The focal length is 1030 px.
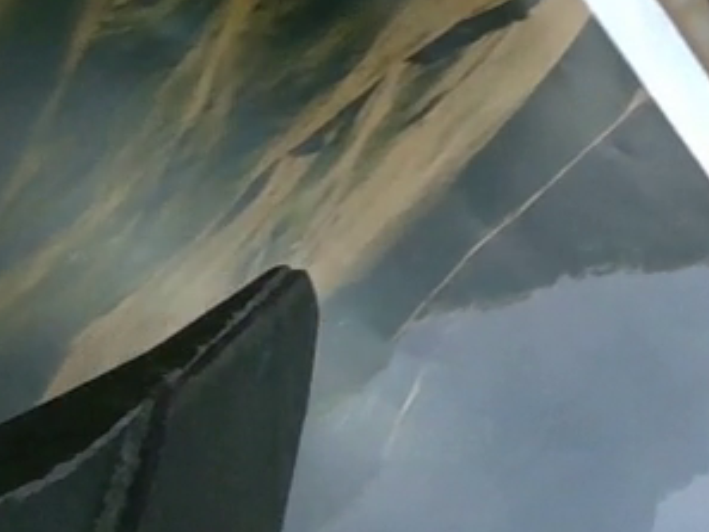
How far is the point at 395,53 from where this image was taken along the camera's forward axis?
212mm

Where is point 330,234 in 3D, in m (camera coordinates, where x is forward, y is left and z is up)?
(0.227, 0.004, 0.007)

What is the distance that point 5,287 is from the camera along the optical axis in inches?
8.98

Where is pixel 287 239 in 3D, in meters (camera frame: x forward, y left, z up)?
(0.227, 0.013, 0.006)

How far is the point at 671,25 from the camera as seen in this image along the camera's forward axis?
0.216 m

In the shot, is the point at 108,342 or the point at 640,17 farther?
the point at 108,342

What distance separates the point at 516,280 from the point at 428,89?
0.162 feet

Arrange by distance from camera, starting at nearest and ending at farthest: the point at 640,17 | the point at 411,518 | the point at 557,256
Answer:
the point at 640,17 → the point at 557,256 → the point at 411,518

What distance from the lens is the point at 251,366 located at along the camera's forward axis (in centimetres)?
12.0

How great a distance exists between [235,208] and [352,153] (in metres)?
0.027

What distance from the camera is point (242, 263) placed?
22.9 cm

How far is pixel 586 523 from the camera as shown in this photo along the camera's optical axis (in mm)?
261

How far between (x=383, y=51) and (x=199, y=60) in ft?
0.120

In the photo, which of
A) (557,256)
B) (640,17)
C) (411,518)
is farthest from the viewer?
(411,518)

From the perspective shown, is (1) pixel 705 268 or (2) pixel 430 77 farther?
(1) pixel 705 268

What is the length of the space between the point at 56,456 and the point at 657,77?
167 mm

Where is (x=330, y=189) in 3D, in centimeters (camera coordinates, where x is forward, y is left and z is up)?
(22.3, 0.4, 1.6)

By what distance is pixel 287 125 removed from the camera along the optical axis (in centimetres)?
21.7

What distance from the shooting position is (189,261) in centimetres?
22.8

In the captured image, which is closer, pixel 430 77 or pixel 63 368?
pixel 430 77

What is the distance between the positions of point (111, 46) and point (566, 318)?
0.115m

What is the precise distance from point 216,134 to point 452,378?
78 millimetres

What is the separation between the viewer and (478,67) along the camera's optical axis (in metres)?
0.214
